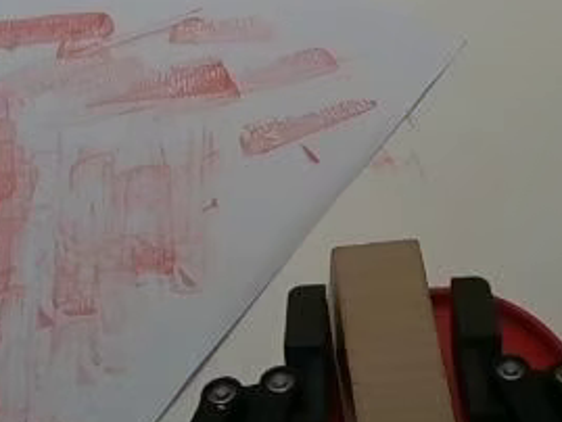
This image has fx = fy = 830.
Query: How far is point column 397, row 115 from me, looking through this camera? In cm, please. Leave out the unit.
Result: 24.5
Query: What's the z-distance of point column 253, row 393 from the camera? In cm, please. Leave out the unit.
Result: 15.0
Query: Tell me how far into the scene point column 320, row 251 sits, measured from the camera. In cm, please. Leave out the unit.
Result: 22.0
Query: What's the distance to point column 489, row 17 from the camera position? In cm, please. Leave out the unit.
Result: 26.5
Query: From this vantage point, how far off is point column 36, row 379? In cm, please. Leave out the unit.
Result: 20.5
